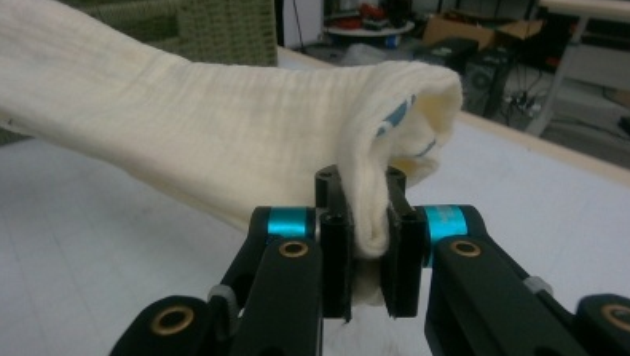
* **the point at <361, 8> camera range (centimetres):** 287.6
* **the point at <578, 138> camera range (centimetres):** 169.0
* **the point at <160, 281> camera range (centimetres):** 23.5
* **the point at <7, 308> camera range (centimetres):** 21.9
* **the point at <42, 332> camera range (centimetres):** 20.6
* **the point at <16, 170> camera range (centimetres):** 34.0
